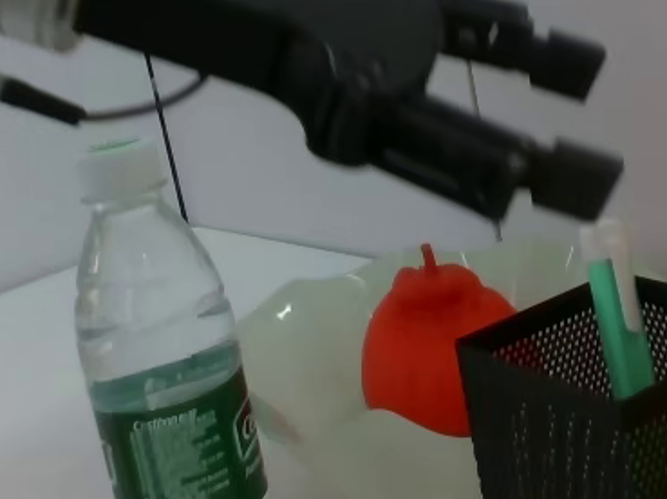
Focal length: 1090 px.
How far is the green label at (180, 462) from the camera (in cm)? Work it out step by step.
Real size ~ 5.6 cm
Edge pixels: (113, 480), (258, 443)
Size in the image = sqrt((258 - 113)**2 + (480 - 443)**2) = 150 px
Distance = focal length * real size / size in the image = 1090 * 5.6 / 150 = 40.7 cm
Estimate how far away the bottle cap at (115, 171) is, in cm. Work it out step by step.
Real size ~ 3.0 cm
Edge pixels: (79, 179), (161, 162)
Size in the image = sqrt((161 - 79)**2 + (179 - 162)**2) = 84 px
Distance = focal length * real size / size in the image = 1090 * 3.0 / 84 = 38.9 cm
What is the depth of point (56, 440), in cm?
60.1
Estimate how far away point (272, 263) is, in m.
0.84
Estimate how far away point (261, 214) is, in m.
0.91
